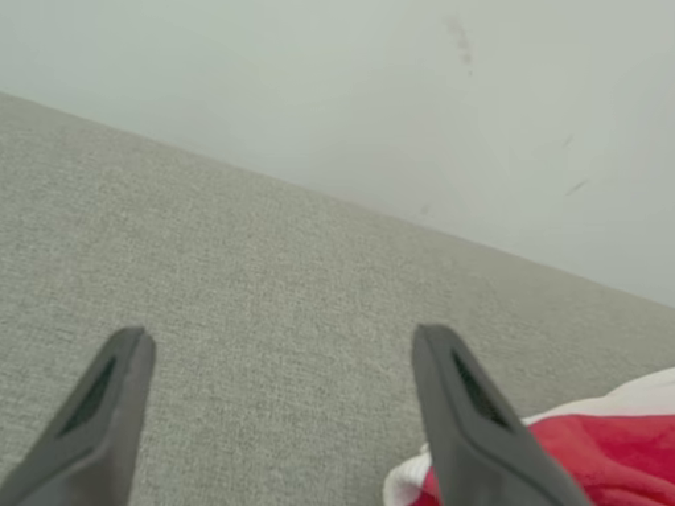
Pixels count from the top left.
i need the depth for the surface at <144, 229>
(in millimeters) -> ~279 millimeters
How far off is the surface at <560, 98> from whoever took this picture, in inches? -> ~22.6 inches
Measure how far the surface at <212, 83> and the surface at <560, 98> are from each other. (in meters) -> ~0.298 meters
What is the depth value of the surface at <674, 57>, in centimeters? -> ~55.8 centimeters
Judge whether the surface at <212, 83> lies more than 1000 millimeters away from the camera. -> No
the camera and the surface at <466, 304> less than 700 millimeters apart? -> Yes
